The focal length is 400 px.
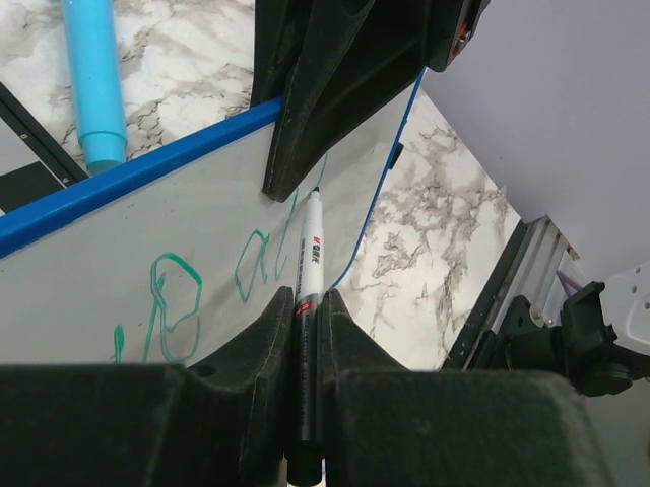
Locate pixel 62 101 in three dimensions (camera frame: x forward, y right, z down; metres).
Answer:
(0.289, -0.195, -0.108)

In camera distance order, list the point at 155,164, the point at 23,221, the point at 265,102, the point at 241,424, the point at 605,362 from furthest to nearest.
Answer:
the point at 605,362
the point at 265,102
the point at 155,164
the point at 23,221
the point at 241,424

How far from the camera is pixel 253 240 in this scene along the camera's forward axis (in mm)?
170

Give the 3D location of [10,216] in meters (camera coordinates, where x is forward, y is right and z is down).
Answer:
(0.077, -0.062, -0.006)

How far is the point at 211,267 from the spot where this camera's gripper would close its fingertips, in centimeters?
3.9

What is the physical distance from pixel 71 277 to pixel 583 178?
684 mm

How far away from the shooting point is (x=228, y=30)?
16.42 inches

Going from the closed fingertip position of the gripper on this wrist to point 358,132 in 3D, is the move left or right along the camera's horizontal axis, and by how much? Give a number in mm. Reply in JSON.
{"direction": "right", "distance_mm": 22}

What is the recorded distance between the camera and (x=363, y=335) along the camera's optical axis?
0.324ft

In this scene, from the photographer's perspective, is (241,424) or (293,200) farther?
(293,200)

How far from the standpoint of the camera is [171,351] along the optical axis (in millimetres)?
160

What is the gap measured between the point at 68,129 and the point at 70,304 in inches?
9.56

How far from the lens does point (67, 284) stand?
0.309ft

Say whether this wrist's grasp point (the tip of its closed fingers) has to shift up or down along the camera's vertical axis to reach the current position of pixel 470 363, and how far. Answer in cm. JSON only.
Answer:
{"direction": "down", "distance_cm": 10.9}

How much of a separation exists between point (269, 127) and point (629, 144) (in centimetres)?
60.7

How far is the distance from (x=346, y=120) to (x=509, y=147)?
1.852 feet

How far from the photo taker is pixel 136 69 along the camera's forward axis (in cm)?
33.5

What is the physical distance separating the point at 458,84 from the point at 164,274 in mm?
623

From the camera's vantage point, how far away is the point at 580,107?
0.551m

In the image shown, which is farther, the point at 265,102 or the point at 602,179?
the point at 602,179

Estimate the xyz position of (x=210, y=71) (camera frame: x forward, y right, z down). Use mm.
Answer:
(382, -113, -171)

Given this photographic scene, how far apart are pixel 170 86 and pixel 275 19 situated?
0.270m

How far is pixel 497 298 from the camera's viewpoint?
1.681 ft

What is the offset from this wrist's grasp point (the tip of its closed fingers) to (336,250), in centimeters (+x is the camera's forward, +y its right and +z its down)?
(16.6, 1.3, -1.7)

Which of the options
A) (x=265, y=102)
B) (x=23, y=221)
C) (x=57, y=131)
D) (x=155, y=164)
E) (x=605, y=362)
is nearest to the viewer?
(x=23, y=221)

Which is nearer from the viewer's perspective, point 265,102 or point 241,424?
point 241,424

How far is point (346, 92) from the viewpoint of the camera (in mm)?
140
